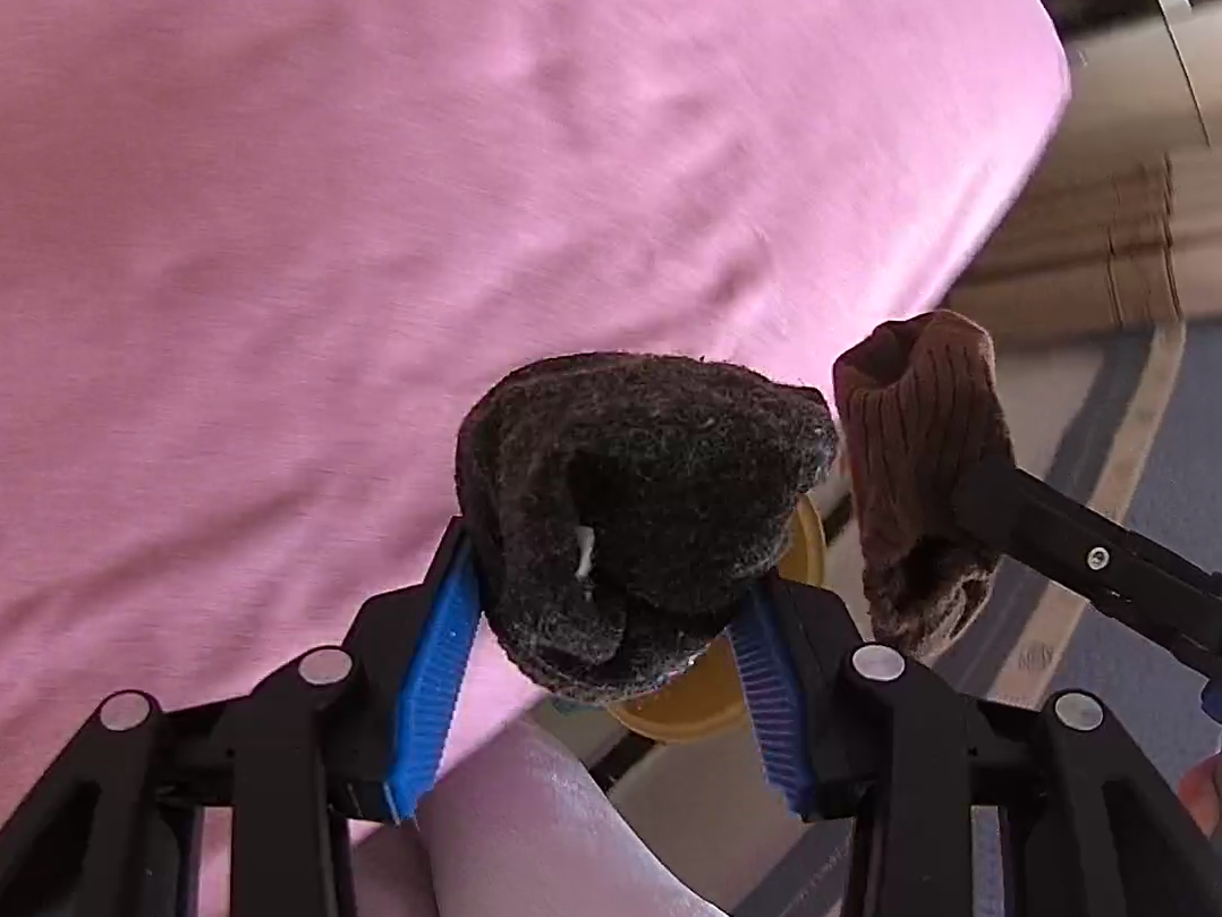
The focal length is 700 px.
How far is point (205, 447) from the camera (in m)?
0.197
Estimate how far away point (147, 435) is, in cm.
18.8
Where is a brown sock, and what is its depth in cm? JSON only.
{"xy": [919, 477], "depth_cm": 16.6}
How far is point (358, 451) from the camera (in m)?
0.221
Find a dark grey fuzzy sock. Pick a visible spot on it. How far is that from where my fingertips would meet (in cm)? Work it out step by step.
Where the fingertips would meet: at (596, 547), depth ≈ 13.1 cm
Dark grey fuzzy sock: at (630, 499), depth ≈ 8.4 cm
Ahead = object depth - fingertip depth = 8.4 - 13.1 = -4.7 cm
Right of the fingertips ≈ 0.4 cm
Down from the fingertips ≈ -1.9 cm
Total distance = sqrt(ahead^2 + right^2 + down^2) = sqrt((-4.7)^2 + 0.4^2 + (-1.9)^2) = 5.1 cm
